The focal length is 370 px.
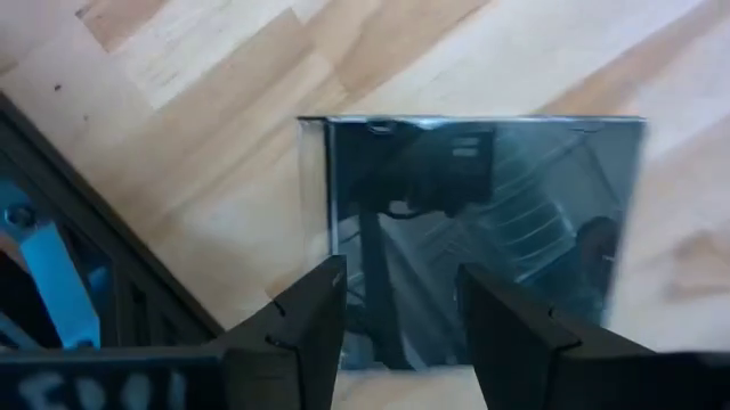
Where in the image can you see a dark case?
[479, 216]

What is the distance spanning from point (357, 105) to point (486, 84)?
61 mm

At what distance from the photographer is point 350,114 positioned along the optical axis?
0.17m

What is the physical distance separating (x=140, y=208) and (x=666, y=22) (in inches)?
10.30

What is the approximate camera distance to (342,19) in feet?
0.51

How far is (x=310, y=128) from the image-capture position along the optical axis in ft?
0.55

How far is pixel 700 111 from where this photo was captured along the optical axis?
0.612 feet

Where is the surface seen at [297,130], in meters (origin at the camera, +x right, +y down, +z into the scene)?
(-0.033, -0.036, 0.169)

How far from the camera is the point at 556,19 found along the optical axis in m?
0.17

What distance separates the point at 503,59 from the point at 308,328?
0.15 m

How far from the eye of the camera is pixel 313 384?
6.8 centimetres

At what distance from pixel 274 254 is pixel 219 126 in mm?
67

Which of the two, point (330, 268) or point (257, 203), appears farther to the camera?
point (257, 203)

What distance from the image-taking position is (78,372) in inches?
1.37

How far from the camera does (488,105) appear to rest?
0.572ft

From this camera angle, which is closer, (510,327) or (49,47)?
(510,327)

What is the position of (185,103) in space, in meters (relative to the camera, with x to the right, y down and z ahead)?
(-0.080, -0.046, 0.160)

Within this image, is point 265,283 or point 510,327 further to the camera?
point 265,283
